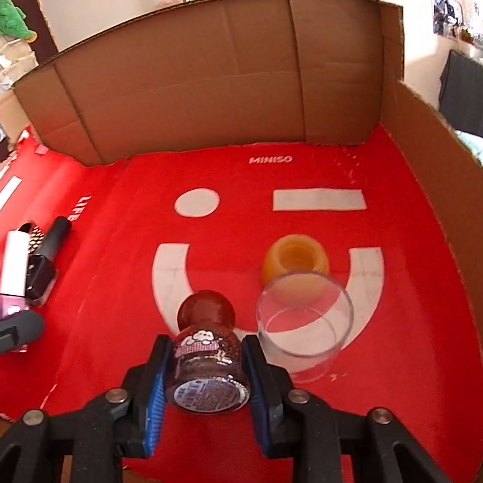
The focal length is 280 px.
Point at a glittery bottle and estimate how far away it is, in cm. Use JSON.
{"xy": [207, 369], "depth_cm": 8.9}
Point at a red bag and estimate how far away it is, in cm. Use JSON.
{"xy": [122, 238], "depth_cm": 19.6}
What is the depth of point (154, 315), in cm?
15.3
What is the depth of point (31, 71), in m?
0.189
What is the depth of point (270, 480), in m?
0.090
